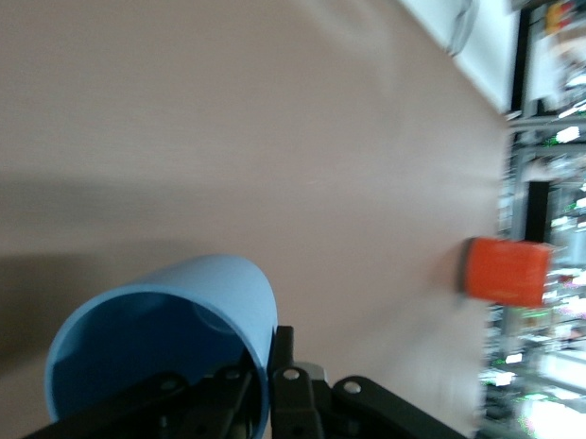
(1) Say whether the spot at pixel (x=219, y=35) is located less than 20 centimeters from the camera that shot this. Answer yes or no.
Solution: No
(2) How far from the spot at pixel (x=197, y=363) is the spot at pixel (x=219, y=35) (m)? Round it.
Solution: They're about 0.27 meters apart.
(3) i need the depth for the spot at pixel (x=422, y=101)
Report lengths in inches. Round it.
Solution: 27 inches, roughly.
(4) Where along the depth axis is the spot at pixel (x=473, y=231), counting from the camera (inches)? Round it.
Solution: It's about 44 inches away.
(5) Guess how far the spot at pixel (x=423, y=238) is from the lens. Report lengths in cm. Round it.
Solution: The camera is 77 centimeters from the spot at pixel (x=423, y=238).
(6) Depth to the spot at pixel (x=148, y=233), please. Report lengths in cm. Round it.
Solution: Somewhere near 28 centimeters.
